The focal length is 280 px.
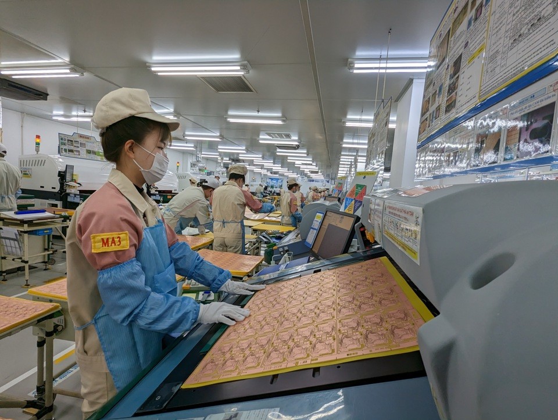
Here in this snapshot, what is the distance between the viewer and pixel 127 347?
1.13m

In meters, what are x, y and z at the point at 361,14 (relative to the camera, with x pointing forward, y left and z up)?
(3.01, -0.90, 2.13)

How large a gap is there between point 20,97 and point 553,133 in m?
8.35

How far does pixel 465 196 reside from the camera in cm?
49

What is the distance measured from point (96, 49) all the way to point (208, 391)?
5.29 meters

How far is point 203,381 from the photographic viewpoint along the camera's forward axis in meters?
0.76

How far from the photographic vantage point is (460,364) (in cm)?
35

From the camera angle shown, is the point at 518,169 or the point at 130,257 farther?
the point at 130,257

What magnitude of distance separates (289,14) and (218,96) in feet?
11.2

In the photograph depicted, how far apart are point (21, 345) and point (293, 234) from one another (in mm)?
3204

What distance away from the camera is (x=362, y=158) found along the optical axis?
1385cm

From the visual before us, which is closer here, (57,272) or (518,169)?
(518,169)

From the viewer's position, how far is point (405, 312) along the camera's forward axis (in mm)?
815

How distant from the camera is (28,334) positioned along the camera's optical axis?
10.2 ft

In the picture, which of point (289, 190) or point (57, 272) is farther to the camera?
point (289, 190)

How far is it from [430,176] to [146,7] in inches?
140

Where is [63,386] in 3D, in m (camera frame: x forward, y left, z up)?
(2.41, 1.88, -1.54)

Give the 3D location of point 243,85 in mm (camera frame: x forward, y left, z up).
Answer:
(5312, 686, 2400)

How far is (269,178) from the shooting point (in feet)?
107

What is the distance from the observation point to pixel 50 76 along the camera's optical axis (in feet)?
18.1

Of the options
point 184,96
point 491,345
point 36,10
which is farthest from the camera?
point 184,96

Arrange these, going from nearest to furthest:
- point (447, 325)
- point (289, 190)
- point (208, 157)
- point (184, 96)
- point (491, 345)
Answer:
point (491, 345) < point (447, 325) < point (184, 96) < point (289, 190) < point (208, 157)

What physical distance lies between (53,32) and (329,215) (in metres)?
4.64
